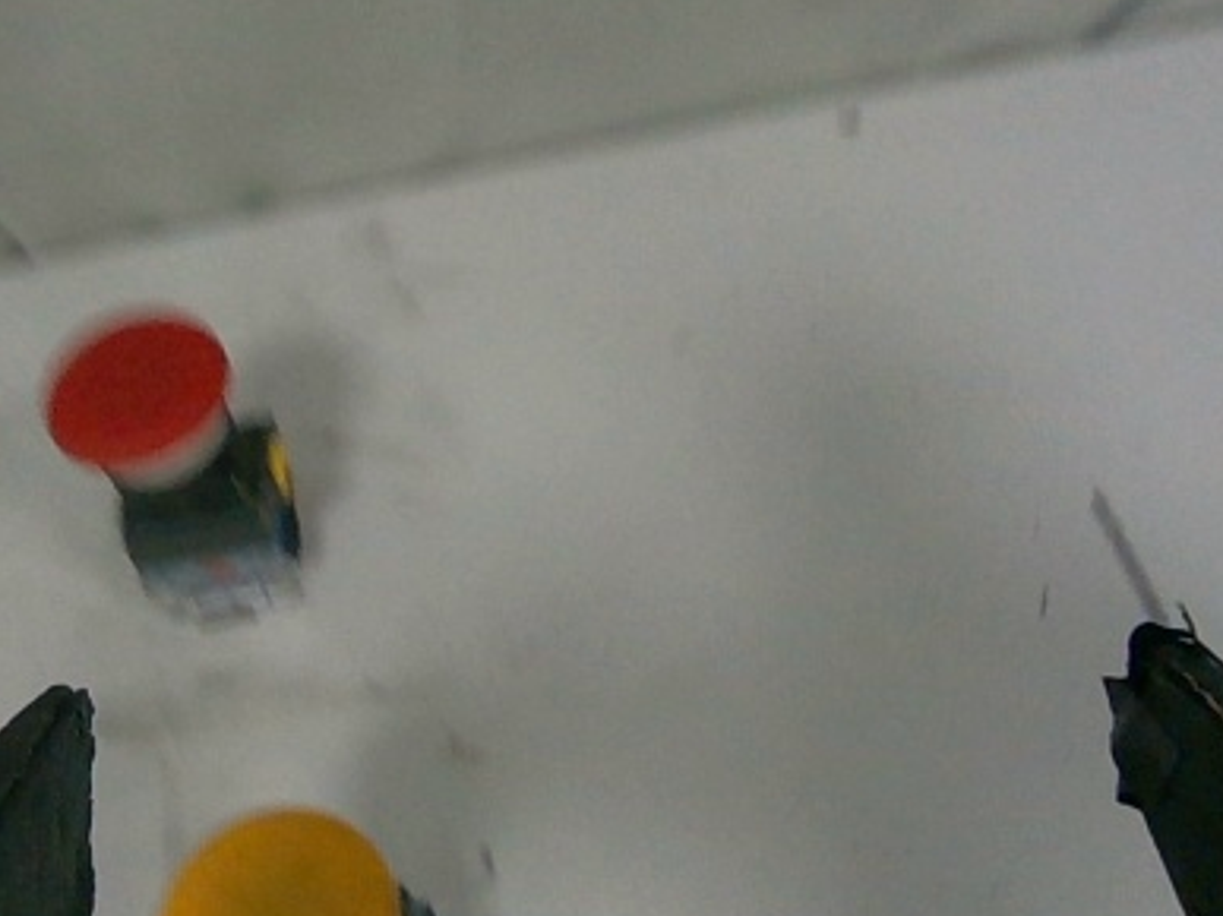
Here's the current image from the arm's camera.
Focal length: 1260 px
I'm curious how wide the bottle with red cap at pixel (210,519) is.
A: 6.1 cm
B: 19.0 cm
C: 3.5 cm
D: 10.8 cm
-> C
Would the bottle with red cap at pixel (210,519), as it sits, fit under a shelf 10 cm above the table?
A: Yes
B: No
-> A
